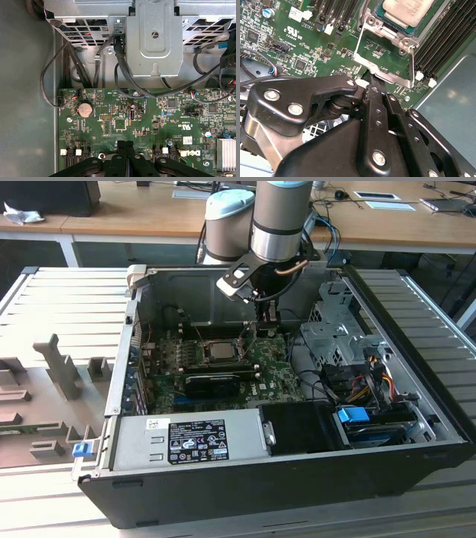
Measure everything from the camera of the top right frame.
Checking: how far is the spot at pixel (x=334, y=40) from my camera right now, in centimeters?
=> 18.6 centimeters.
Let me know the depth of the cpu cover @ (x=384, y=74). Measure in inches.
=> 5.9 inches.
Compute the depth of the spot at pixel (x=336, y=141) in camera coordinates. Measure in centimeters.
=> 6.8 centimeters.
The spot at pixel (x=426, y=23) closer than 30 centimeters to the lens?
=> Yes.
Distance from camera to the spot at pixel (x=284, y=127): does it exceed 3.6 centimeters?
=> Yes.
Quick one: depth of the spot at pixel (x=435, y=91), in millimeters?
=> 209 millimeters.
